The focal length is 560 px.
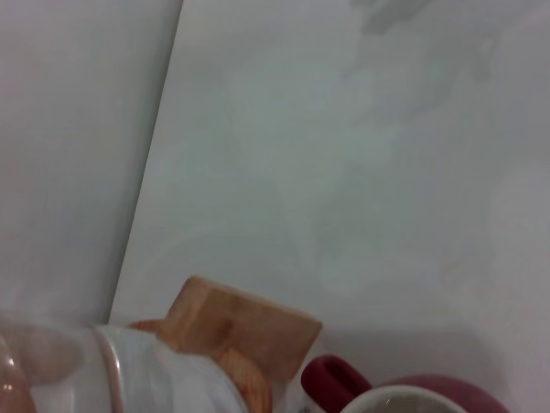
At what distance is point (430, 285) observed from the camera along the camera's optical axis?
1.055 feet

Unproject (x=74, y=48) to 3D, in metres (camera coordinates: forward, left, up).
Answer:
(0.397, 0.143, 0.112)

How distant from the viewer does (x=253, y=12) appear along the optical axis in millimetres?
447

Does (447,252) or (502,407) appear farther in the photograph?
(447,252)

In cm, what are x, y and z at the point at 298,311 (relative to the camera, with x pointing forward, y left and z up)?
(35.2, -1.5, -6.6)

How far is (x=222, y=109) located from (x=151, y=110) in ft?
0.227

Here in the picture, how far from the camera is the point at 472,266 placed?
315 mm

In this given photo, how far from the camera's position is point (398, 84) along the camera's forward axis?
0.370 metres

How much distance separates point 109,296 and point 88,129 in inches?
4.97

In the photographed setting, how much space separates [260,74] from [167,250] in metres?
0.150

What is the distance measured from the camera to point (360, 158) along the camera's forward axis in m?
0.366

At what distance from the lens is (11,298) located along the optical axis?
35.6cm

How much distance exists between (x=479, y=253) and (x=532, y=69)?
0.376 feet

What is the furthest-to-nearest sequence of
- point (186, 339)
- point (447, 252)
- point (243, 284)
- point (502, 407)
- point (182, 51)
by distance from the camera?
point (182, 51) > point (243, 284) > point (447, 252) > point (502, 407) > point (186, 339)

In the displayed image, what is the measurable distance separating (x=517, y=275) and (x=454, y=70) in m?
0.134

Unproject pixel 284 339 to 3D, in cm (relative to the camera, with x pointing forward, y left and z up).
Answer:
(30.6, -0.5, -7.3)

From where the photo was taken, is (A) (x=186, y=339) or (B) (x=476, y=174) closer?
(A) (x=186, y=339)

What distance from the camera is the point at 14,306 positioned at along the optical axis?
1.174 ft

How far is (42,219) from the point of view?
37.5 centimetres

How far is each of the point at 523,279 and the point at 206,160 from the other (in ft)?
0.761

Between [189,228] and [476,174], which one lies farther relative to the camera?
[189,228]

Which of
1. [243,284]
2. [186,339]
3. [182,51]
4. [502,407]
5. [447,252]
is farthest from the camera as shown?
[182,51]

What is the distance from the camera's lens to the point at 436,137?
1.138ft
